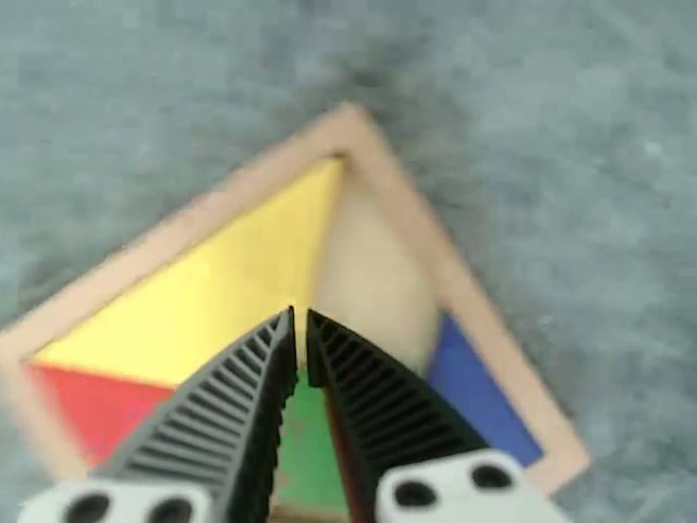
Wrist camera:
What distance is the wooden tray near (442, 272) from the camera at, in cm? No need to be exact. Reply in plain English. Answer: It's about 11 cm away.
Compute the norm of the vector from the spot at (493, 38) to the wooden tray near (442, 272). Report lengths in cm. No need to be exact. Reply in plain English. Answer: The distance is about 5 cm.
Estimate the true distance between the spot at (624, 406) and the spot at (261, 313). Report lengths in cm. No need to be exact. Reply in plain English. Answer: Around 9 cm.
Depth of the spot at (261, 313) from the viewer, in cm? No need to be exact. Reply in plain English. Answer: It's 12 cm away.
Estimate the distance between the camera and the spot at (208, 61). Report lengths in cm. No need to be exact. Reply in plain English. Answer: 11 cm from the camera.
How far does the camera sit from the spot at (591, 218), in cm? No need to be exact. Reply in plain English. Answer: About 11 cm.
